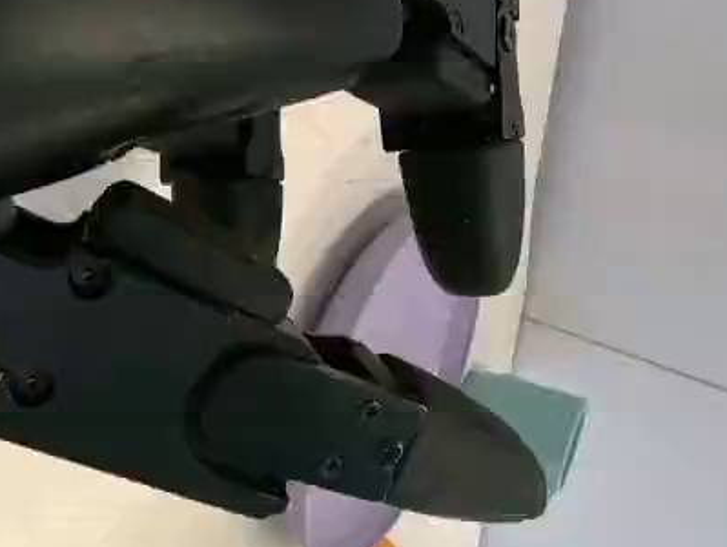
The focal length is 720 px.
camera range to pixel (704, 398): 24 inches
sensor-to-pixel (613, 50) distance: 21 inches
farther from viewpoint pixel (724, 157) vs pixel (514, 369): pixel (514, 369)
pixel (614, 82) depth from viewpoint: 21 inches
